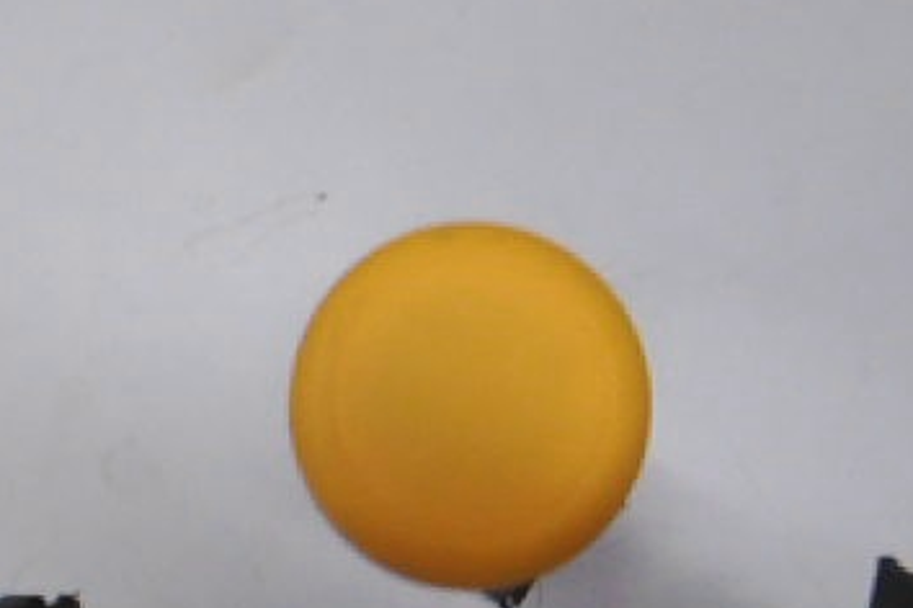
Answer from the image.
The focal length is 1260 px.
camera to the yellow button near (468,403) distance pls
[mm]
132
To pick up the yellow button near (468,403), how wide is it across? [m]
0.039
